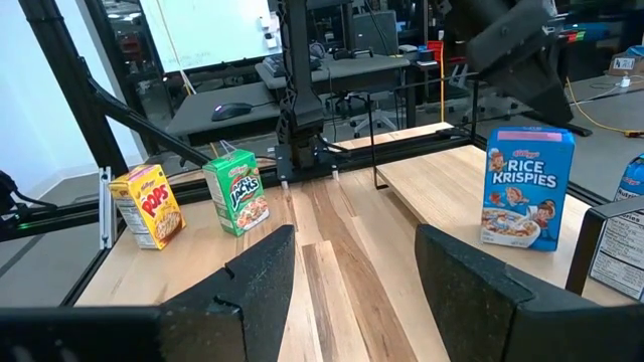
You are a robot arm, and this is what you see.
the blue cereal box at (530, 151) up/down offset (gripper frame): down 0.030 m
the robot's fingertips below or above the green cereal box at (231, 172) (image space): below
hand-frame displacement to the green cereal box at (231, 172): left 0.156 m, down 0.104 m and forward 0.361 m
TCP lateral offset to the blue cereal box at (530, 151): right 0.186 m
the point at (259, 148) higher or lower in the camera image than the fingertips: higher
